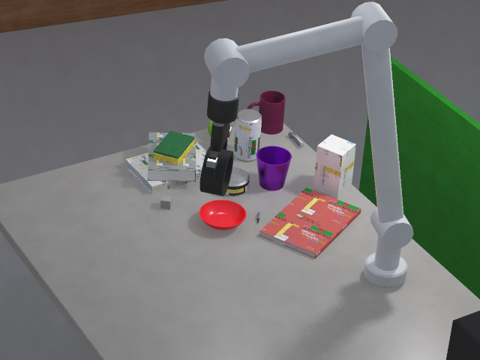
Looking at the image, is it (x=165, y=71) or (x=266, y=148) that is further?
(x=165, y=71)

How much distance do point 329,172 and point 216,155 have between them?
0.663m

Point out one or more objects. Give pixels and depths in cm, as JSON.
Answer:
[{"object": "box", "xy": [334, 166], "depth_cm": 353.3}]

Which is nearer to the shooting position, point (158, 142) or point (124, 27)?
point (158, 142)

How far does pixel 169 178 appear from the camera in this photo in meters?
3.561

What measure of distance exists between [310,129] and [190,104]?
0.483 m

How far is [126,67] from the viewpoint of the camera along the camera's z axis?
5.824 metres

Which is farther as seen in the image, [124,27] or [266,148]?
[124,27]

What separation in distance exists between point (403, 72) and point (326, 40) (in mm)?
1064

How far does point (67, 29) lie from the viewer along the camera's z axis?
6.062 meters

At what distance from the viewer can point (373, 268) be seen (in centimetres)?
329.1

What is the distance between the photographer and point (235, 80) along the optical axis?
2.864m

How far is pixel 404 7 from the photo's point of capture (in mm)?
6393

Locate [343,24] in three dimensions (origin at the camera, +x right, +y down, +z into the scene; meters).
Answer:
(0.207, -0.313, 2.905)

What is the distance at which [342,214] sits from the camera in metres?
3.501

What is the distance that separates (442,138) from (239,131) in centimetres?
57.2

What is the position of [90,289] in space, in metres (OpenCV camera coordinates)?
(-0.335, 0.244, 3.231)

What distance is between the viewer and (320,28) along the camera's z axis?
290.0 cm
